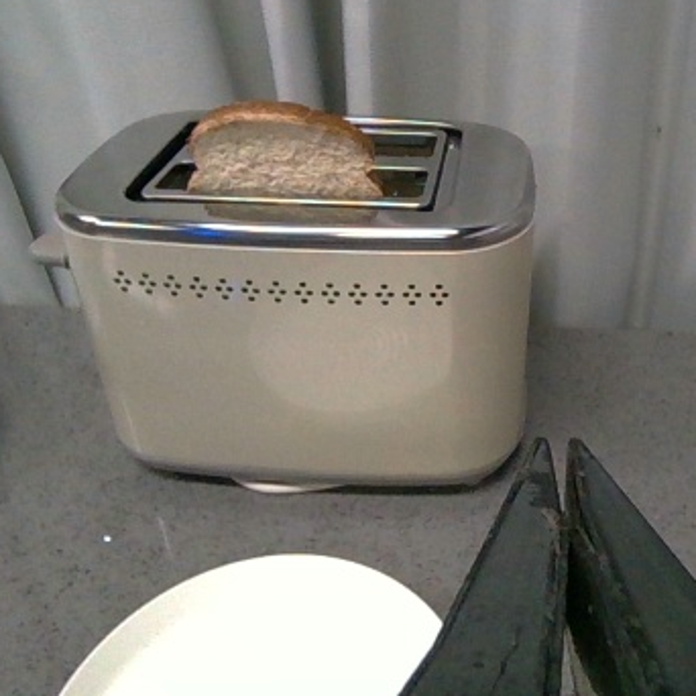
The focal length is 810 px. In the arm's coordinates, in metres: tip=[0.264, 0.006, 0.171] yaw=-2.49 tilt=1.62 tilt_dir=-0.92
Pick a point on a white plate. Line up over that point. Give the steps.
White plate: at (275, 656)
Going straight down, the gripper lands: below the image
Offset right in the image ~ -0.107 m
Offset up in the image ~ 0.185 m
Image right, in the arm's axes = (cos(yaw), sin(yaw)) = (cos(-2.49), sin(-2.49)) = (-0.795, -0.606)
Image up, in the arm's axes = (-sin(yaw), cos(yaw)) = (0.606, -0.795)
Move = offset right * image right + offset up * image up = -0.107 * (-0.795, -0.606) + 0.185 * (0.606, -0.795) = (0.197, -0.082) m
Target = tip + move = (0.264, 0.006) + (0.197, -0.082) = (0.461, -0.076) m
Distance to move = sqrt(0.197**2 + (-0.082)**2) = 0.213 m
Already lined up (within 0.02 m)? 0.213 >= 0.02, so no
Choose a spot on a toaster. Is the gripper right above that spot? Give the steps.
Toaster: at (302, 340)
Going straight down, the gripper lands: below the image
Offset right in the image ~ -0.097 m
Offset up in the image ~ 0.277 m
Image right, in the arm's axes = (cos(yaw), sin(yaw)) = (cos(-2.49), sin(-2.49)) = (-0.795, -0.606)
Image up, in the arm's axes = (-sin(yaw), cos(yaw)) = (0.606, -0.795)
Move = offset right * image right + offset up * image up = -0.097 * (-0.795, -0.606) + 0.277 * (0.606, -0.795) = (0.245, -0.161) m
Target = tip + move = (0.264, 0.006) + (0.245, -0.161) = (0.509, -0.155) m
Distance to move = sqrt(0.245**2 + (-0.161)**2) = 0.293 m
Lined up (within 0.02 m)? 0.293 >= 0.02, so no
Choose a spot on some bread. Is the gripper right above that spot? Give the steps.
Bread: at (253, 147)
Going straight down, the gripper lands: below the image
Offset right in the image ~ -0.117 m
Offset up in the image ~ 0.310 m
Image right, in the arm's axes = (cos(yaw), sin(yaw)) = (cos(-2.49), sin(-2.49)) = (-0.795, -0.606)
Image up, in the arm's axes = (-sin(yaw), cos(yaw)) = (0.606, -0.795)
Move = offset right * image right + offset up * image up = -0.117 * (-0.795, -0.606) + 0.310 * (0.606, -0.795) = (0.281, -0.176) m
Target = tip + move = (0.264, 0.006) + (0.281, -0.176) = (0.545, -0.170) m
Distance to move = sqrt(0.281**2 + (-0.176)**2) = 0.332 m
Lined up (within 0.02 m)? 0.332 >= 0.02, so no
